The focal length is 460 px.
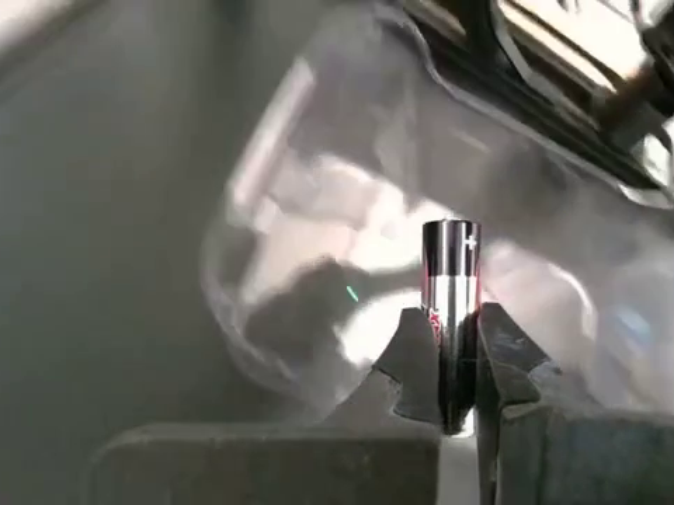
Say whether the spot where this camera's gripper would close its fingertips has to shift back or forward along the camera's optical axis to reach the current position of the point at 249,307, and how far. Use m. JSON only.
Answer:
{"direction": "forward", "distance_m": 0.147}

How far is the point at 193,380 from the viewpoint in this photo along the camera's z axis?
233 mm

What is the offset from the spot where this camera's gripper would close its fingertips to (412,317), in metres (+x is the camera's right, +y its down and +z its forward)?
(-0.005, -0.005, -0.009)

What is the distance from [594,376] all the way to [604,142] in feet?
0.670

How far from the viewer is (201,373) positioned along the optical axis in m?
0.236

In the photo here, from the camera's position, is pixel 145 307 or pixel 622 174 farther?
pixel 622 174

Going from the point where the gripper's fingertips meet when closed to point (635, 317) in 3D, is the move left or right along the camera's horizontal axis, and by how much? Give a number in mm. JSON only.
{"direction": "right", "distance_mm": 214}

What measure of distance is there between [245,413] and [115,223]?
121 mm

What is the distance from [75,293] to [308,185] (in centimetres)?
13.9

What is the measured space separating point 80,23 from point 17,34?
34mm

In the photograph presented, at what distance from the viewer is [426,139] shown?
33.7 centimetres

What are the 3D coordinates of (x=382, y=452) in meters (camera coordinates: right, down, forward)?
(0.004, 0.015, 0.035)

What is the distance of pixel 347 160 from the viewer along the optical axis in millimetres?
309

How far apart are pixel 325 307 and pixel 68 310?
0.415 feet

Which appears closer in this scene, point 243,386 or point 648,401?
point 243,386

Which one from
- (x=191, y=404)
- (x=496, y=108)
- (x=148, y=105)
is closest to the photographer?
(x=191, y=404)

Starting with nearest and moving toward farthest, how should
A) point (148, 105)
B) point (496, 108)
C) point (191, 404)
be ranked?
point (191, 404) < point (148, 105) < point (496, 108)

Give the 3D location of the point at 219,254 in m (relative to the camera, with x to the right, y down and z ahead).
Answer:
(-0.064, 0.001, 0.261)

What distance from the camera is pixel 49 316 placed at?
0.746ft

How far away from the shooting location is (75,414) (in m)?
0.214

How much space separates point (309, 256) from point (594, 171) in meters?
0.279

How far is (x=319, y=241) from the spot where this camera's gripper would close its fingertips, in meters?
0.178

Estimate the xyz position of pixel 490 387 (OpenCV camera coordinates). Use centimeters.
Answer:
(2.4, 2.1, 6.8)

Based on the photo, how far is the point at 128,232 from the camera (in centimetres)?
25.4

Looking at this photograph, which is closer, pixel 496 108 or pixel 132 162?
pixel 132 162

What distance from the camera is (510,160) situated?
35.5 centimetres

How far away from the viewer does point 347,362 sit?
0.258 metres
